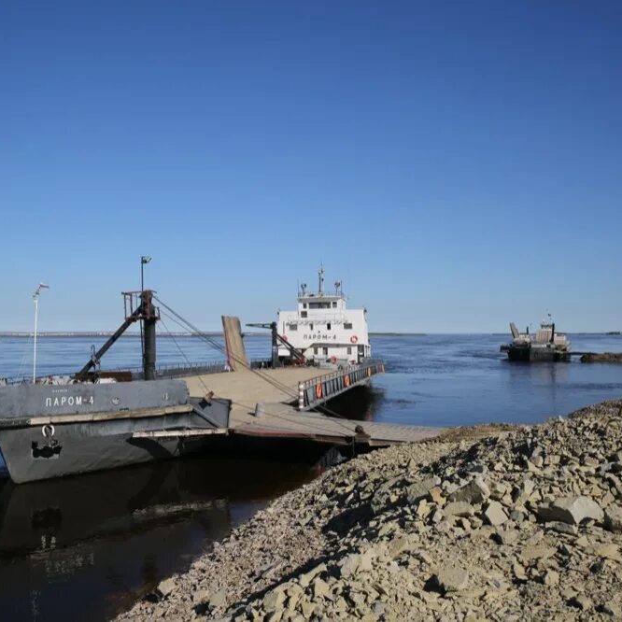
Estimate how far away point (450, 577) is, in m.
5.301
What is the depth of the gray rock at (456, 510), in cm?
675.4
